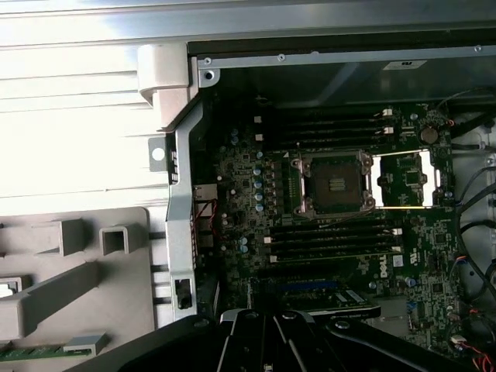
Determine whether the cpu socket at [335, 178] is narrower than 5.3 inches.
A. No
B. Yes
B. Yes
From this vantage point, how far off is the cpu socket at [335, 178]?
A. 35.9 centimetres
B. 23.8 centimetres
A. 35.9 centimetres
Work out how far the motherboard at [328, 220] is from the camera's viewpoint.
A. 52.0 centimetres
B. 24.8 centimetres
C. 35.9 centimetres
C. 35.9 centimetres
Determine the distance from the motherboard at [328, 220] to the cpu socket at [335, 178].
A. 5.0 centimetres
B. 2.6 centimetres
A. 5.0 centimetres
